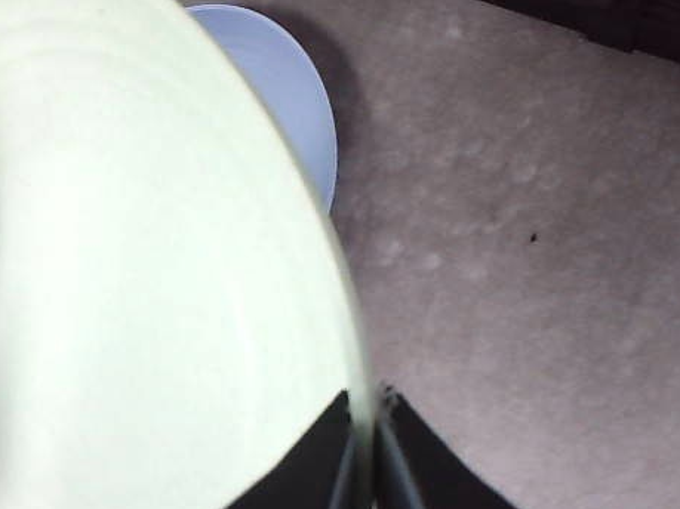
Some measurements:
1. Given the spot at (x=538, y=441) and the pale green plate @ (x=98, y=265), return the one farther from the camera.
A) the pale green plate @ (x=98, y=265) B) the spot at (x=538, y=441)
B)
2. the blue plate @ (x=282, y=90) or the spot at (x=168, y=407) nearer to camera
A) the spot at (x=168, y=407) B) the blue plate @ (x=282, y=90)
A)
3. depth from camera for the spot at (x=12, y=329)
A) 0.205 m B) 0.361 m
A)
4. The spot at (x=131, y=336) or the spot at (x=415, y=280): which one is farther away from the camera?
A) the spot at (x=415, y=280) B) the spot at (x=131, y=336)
A)
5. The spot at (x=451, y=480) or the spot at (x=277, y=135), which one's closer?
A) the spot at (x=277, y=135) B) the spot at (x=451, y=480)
B)
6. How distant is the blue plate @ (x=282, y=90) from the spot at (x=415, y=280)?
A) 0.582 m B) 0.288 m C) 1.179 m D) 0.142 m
D)
